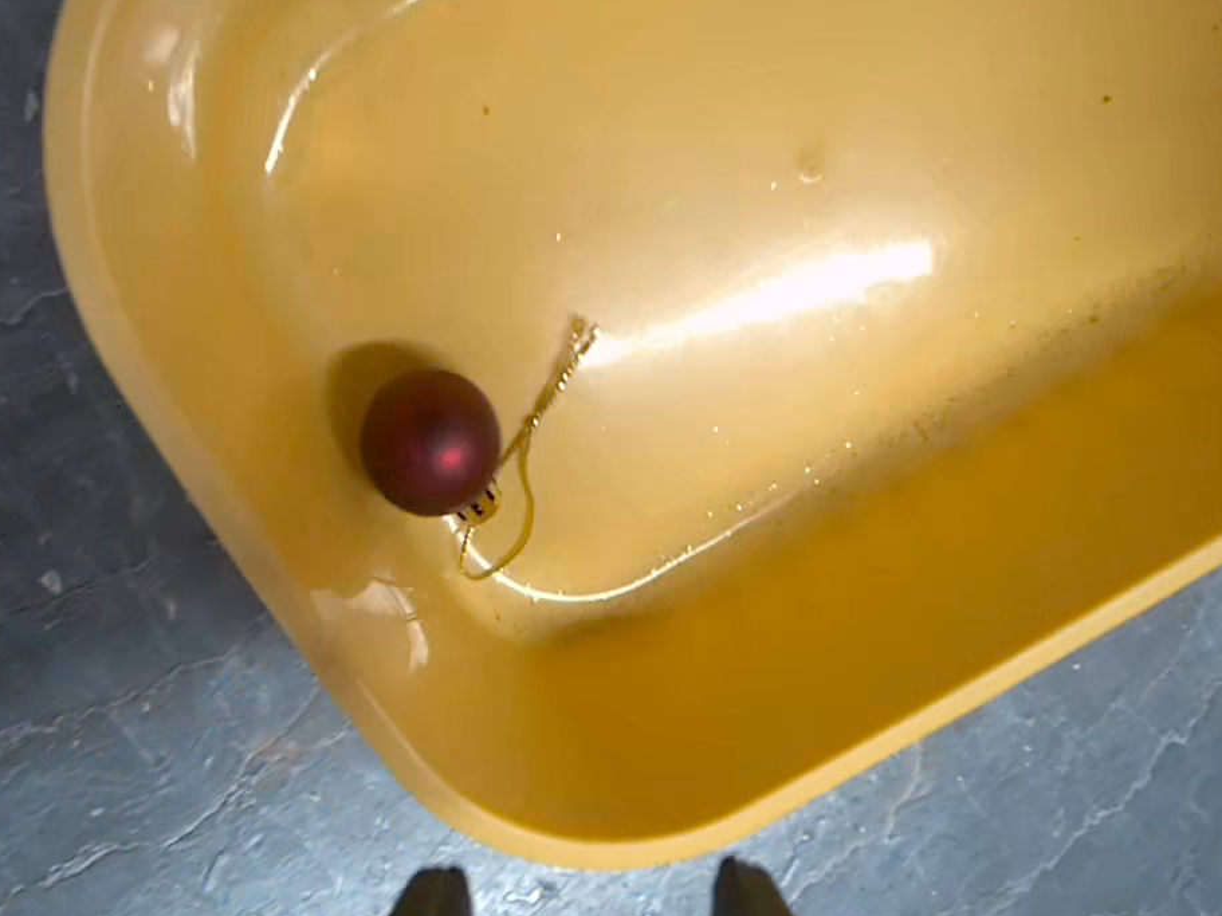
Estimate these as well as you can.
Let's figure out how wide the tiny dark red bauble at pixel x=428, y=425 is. I'd say 2.7 centimeters.
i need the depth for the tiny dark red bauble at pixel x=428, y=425 Somewhere near 17.2 centimeters.
